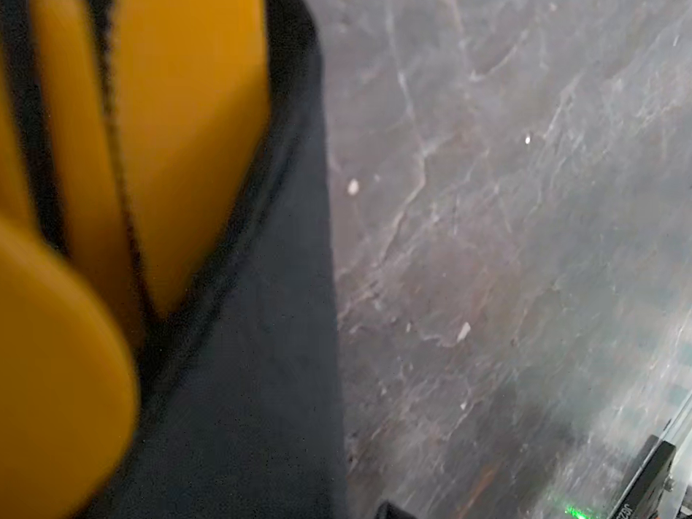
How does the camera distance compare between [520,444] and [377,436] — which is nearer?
[377,436]

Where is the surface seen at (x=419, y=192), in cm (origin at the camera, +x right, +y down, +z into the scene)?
(1.3, -1.1, 8.5)

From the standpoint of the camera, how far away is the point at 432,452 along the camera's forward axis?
0.366 feet

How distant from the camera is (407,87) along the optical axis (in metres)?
0.078

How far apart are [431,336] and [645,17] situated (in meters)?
0.098

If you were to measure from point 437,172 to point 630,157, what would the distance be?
0.294ft

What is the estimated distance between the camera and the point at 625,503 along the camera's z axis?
11.51 inches

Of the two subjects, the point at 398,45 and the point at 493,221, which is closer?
the point at 398,45

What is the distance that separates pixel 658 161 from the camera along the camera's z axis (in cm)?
16.0

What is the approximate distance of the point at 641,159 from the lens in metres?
0.149

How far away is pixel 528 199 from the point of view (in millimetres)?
110

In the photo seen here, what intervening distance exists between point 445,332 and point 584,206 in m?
0.060

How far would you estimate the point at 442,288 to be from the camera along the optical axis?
0.097 metres

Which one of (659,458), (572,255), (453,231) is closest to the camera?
(453,231)

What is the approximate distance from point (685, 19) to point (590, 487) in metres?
0.196

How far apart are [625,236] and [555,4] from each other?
9.1 centimetres

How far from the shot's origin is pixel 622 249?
0.159m

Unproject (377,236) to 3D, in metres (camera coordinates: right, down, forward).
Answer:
(0.006, -0.003, 0.082)

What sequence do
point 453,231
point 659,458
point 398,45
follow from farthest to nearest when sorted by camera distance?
point 659,458 → point 453,231 → point 398,45

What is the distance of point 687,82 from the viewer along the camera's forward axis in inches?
6.15

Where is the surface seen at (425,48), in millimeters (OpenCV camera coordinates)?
(13, -30, 78)

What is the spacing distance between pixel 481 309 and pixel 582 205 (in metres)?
0.046

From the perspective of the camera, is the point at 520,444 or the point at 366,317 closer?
the point at 366,317
